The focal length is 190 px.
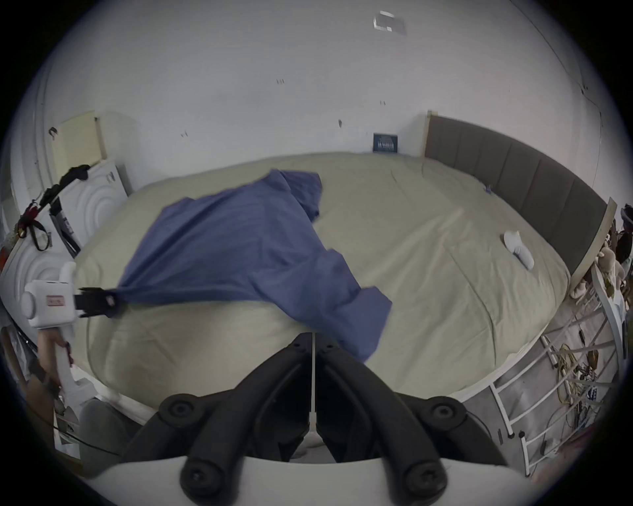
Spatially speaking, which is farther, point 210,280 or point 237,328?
point 210,280

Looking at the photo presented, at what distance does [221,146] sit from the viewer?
3.047 feet

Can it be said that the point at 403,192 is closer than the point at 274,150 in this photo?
Yes

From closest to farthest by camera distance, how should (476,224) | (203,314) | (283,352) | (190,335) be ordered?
1. (283,352)
2. (190,335)
3. (203,314)
4. (476,224)

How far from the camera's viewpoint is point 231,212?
1.509ft

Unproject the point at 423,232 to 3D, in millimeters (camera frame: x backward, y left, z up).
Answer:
(-384, -244, 47)

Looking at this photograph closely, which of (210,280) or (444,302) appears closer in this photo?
(444,302)

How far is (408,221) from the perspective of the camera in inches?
16.41

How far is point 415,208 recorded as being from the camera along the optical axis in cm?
46.1

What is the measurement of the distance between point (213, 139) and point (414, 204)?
1.142 metres

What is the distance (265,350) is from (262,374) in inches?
6.76

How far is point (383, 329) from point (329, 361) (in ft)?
0.587

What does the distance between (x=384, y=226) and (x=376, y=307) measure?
224 mm

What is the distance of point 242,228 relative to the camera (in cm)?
39.8

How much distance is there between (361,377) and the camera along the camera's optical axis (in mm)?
62

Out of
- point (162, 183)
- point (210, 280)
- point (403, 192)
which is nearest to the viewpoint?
point (210, 280)

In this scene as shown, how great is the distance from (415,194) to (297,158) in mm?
632

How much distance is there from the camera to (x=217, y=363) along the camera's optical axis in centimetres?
19.4

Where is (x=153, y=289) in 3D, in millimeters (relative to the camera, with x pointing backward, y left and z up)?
(-267, 313, -70)

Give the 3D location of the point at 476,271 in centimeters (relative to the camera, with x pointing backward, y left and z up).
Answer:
(-29.4, -33.1, -3.7)

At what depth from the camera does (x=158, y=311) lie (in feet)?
0.800

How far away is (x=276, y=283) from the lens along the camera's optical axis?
0.846ft

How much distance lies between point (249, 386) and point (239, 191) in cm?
58.5
